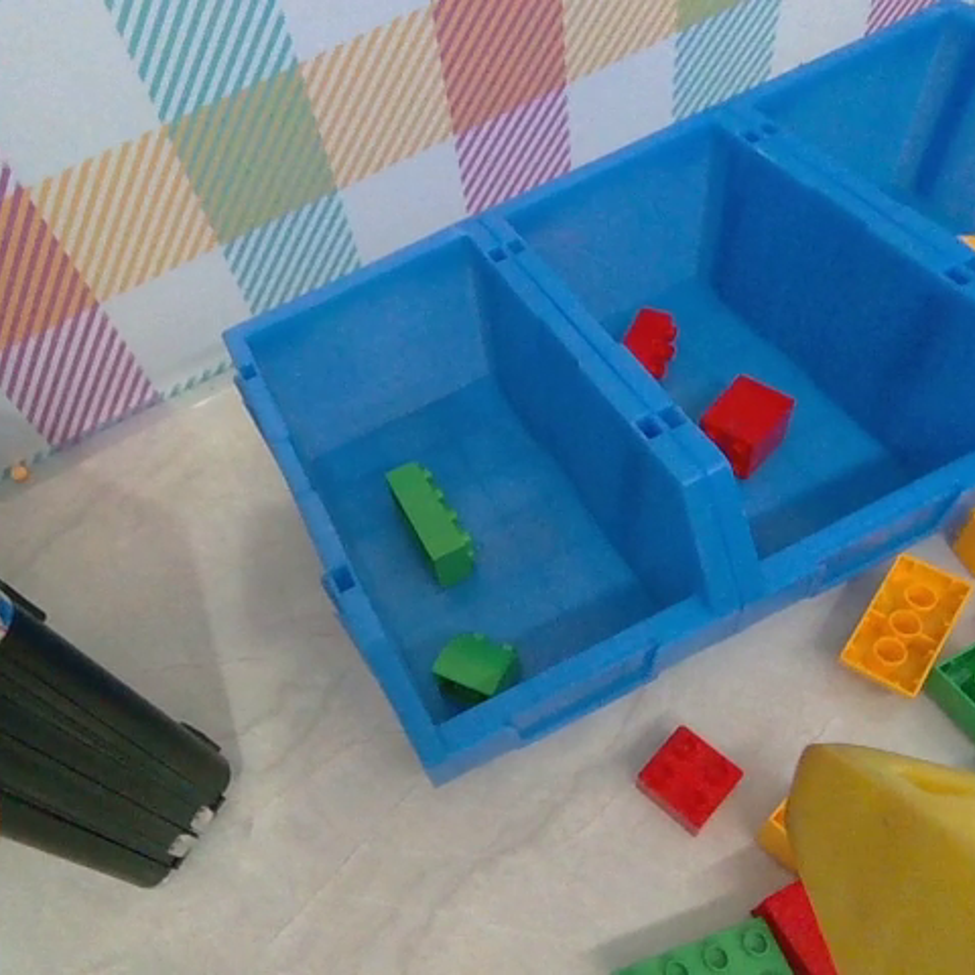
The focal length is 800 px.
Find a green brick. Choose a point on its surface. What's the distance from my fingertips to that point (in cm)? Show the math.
Where the fingertips would meet: at (387, 792), depth ~ 9.3 cm
Green brick: at (447, 547), depth ~ 40.9 cm
Forward = object depth - fingertip depth = 40.9 - 9.3 = 31.6 cm
Right of the fingertips ~ 3.4 cm
Down from the fingertips ~ -0.6 cm
Total distance = sqrt(forward**2 + right**2 + down**2) = sqrt(31.6**2 + 3.4**2 + (-0.6)**2) = 31.8 cm
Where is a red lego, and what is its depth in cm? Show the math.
Position in the image: (687, 776)
Edge pixels: (664, 807), (712, 750)
Size in the image = sqrt((712 - 664)**2 + (807 - 750)**2) = 75 px
True size ~ 3.3 cm
Distance from the camera = focal length * true size / size in the image = 800 * 3.3 / 75 = 35.2 cm
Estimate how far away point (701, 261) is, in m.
0.502
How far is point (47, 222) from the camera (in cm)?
47.0
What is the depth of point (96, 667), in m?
0.286
